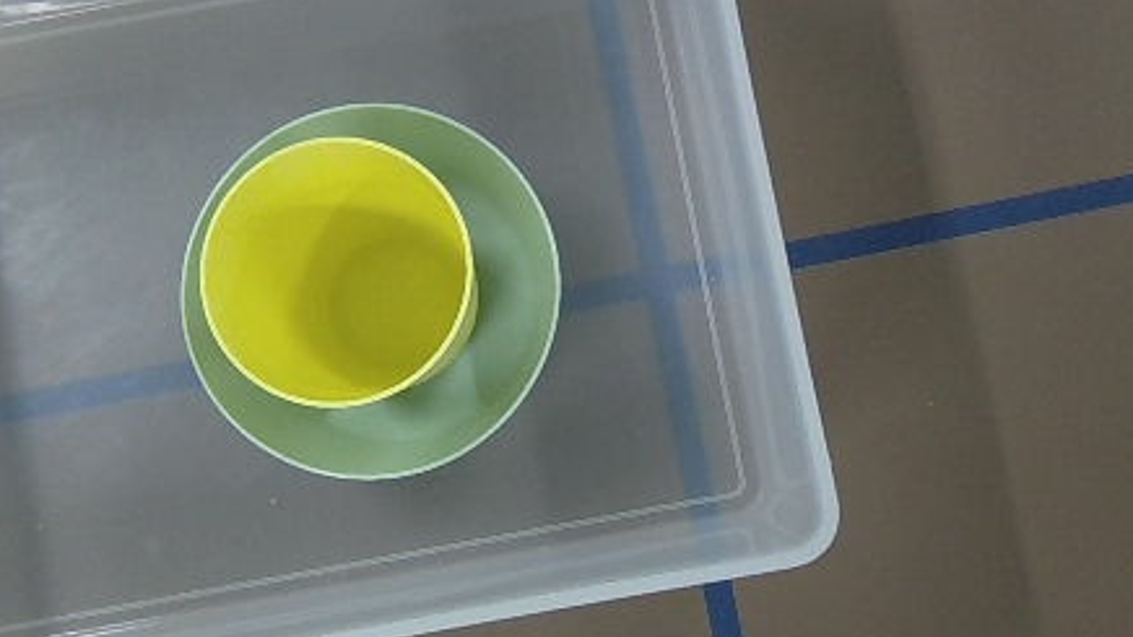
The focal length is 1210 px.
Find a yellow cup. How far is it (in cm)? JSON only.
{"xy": [339, 256], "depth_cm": 41.1}
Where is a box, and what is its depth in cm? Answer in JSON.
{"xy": [66, 11], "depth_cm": 43.0}
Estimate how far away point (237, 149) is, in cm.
42.9
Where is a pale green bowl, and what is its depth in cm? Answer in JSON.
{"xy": [396, 438], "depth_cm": 40.1}
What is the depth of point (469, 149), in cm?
38.4
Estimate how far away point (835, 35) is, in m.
0.43
